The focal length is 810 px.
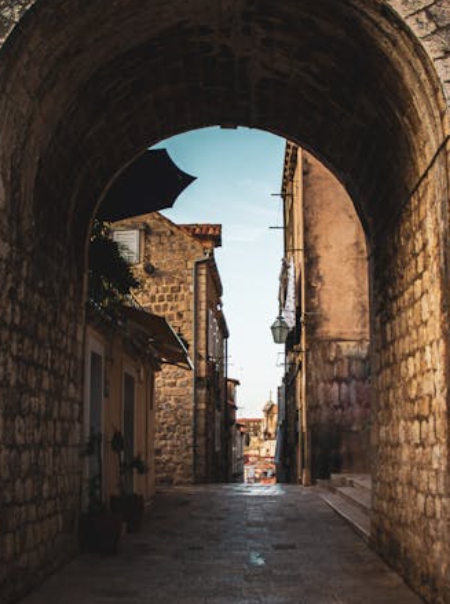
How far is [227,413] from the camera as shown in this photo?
3038 cm

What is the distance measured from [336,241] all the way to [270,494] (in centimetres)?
544

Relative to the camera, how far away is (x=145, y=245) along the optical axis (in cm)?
2050

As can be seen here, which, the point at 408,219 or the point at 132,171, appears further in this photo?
the point at 132,171

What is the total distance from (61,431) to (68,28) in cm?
356

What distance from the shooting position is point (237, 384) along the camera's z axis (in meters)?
35.5

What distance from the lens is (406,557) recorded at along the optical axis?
658 centimetres

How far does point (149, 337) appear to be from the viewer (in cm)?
1270

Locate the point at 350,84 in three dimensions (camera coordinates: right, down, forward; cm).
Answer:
(110, -191, 710)

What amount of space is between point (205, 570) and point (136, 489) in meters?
5.36

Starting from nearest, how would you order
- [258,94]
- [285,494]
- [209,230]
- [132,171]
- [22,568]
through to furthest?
1. [22,568]
2. [258,94]
3. [132,171]
4. [285,494]
5. [209,230]

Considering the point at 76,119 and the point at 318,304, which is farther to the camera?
the point at 318,304

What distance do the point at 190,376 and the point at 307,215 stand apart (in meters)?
5.29

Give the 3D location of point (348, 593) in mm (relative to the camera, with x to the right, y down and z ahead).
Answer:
(927, 2182, 6174)

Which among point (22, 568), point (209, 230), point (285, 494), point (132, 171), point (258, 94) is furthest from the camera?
point (209, 230)

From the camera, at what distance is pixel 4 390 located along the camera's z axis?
18.7 ft

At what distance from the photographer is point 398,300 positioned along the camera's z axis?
24.0 feet

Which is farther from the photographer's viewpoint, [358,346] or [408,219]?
[358,346]

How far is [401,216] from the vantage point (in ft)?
23.3

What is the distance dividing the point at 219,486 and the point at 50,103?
1254 centimetres

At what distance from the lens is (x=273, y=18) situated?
22.4 ft

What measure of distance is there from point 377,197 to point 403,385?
6.55ft

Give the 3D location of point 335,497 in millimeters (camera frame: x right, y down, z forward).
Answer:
(1726, 3060, 12884)
